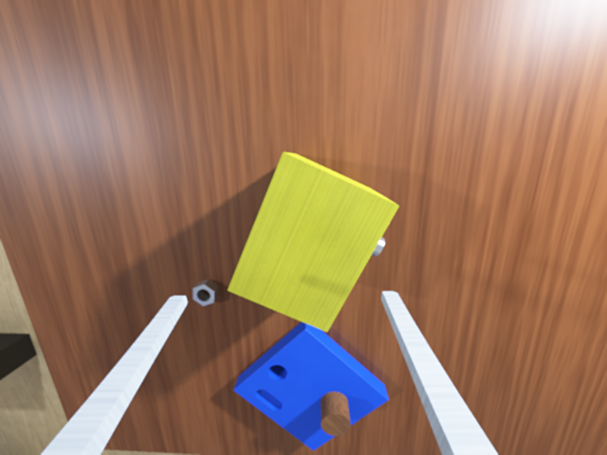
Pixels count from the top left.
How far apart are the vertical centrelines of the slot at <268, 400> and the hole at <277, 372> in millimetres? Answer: 35 mm
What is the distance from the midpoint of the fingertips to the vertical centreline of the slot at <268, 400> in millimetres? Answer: 175 mm
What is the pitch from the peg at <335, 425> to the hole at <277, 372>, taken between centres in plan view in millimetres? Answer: 62 mm
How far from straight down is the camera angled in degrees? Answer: 16 degrees
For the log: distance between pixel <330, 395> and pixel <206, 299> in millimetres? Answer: 146 mm
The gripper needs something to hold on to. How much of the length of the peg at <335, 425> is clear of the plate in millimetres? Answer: 21 mm
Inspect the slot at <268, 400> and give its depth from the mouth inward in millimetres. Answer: 4 mm
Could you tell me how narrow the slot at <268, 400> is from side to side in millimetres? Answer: 14 mm
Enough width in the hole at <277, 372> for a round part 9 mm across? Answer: Yes
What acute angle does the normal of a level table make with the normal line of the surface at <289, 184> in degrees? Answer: 0 degrees
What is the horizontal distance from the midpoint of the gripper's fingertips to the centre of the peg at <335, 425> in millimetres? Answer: 173 mm
